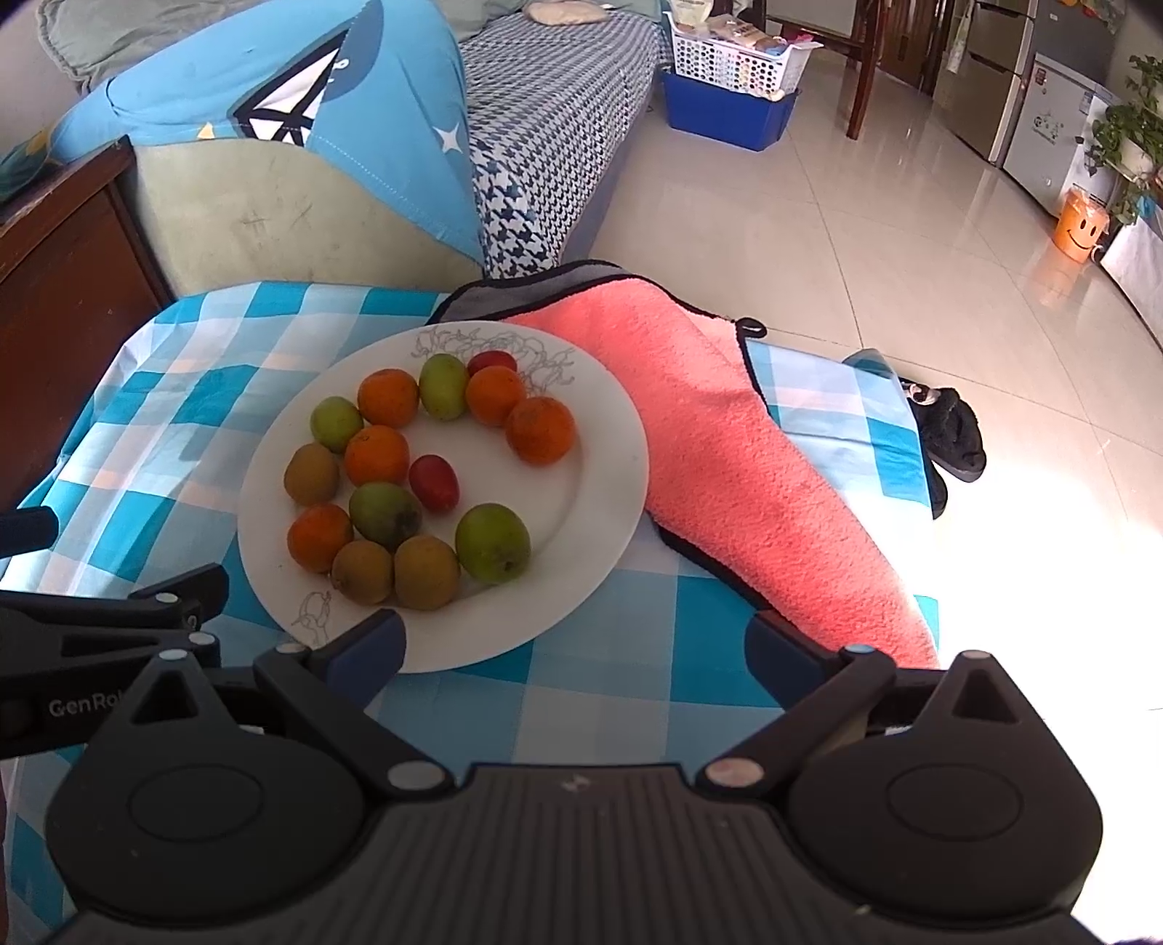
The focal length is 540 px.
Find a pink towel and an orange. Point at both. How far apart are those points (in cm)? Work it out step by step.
Pink towel: pixel (733, 487), depth ≈ 22.5 cm
Orange: pixel (538, 428), depth ≈ 24.1 cm
Gap in the image plane ≈ 8.8 cm
Depth gap = 24.1 − 22.5 = 1.6 cm
Straight-line distance = √(gap in the image plane² + depth gap²) = √(8.8² + 1.6²) = 8.9 cm
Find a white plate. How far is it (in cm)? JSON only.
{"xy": [579, 507], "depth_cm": 23.6}
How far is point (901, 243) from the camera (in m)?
1.069
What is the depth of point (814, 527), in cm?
21.0
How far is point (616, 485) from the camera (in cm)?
23.8
